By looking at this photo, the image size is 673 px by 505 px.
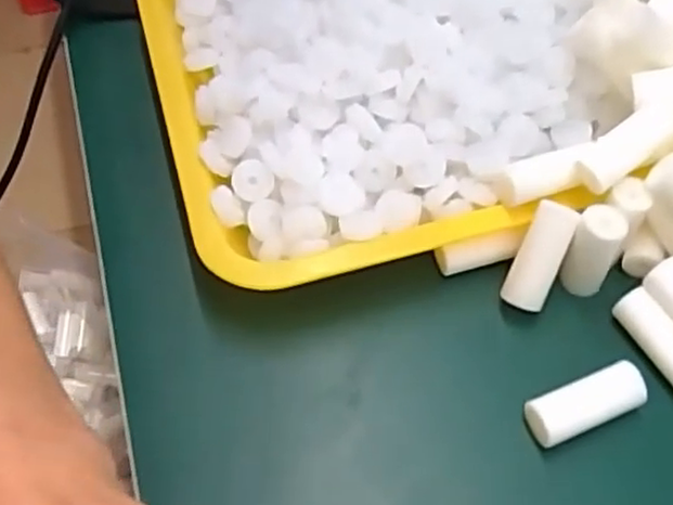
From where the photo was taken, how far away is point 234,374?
1.193 feet

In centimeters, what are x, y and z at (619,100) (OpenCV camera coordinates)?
(14.6, -7.9, 38.4)

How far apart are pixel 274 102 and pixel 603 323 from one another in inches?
7.63

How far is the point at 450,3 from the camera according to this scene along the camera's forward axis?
38.7cm

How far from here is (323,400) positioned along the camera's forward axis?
34.1 centimetres

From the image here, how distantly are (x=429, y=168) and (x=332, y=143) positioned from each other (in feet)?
0.167

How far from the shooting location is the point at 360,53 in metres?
0.377

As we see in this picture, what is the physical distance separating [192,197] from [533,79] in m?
0.182

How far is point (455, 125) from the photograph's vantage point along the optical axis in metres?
0.369

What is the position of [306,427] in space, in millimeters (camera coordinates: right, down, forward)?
(-13, 78, 338)

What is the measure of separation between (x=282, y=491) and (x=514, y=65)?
234mm

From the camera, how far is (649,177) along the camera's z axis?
339 mm

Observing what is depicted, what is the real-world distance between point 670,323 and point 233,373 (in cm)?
20.4

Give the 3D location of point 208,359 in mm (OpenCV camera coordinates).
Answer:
(-62, 52, 371)

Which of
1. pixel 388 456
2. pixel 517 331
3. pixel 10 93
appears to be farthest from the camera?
pixel 10 93

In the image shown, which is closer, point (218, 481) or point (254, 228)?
point (218, 481)

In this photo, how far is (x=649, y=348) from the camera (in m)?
0.339

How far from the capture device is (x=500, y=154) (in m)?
0.377

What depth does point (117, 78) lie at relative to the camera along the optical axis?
1.539 ft

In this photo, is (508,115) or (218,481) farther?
(508,115)

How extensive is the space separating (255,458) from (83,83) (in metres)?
0.258

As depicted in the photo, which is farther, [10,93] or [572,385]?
[10,93]

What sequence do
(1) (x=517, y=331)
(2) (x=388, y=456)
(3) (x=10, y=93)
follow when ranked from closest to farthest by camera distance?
(2) (x=388, y=456), (1) (x=517, y=331), (3) (x=10, y=93)
